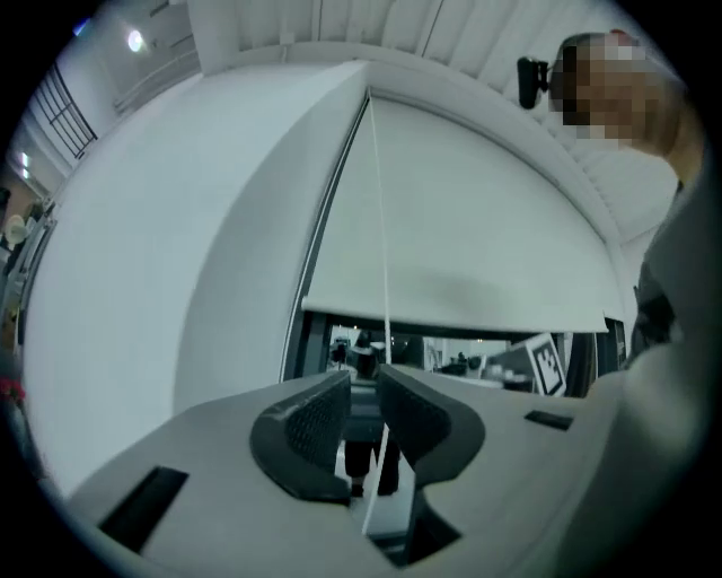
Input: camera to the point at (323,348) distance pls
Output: I'd estimate 33.9 centimeters.
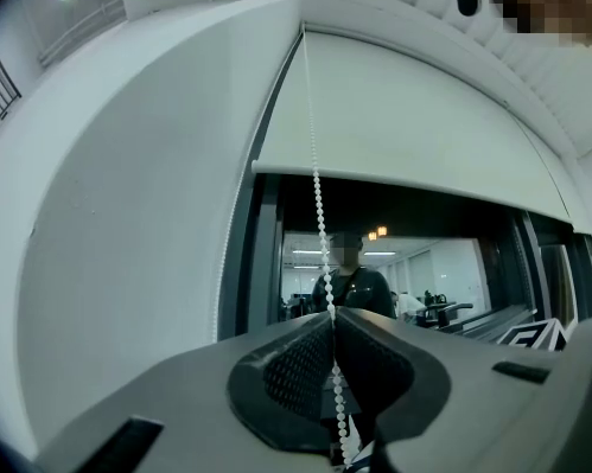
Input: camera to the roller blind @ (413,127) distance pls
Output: I'd estimate 34.6 centimeters.
